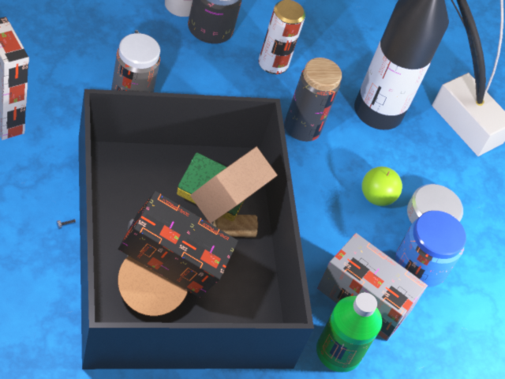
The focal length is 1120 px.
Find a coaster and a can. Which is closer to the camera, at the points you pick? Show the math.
Coaster: pixel (147, 289), depth ≈ 157.8 cm
Can: pixel (282, 36), depth ≈ 184.2 cm
Comparison: 157.8 < 184.2
Answer: coaster
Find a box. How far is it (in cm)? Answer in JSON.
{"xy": [12, 82], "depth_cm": 162.9}
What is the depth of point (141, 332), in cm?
146.2
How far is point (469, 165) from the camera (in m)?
1.890
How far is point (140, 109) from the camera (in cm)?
170.5
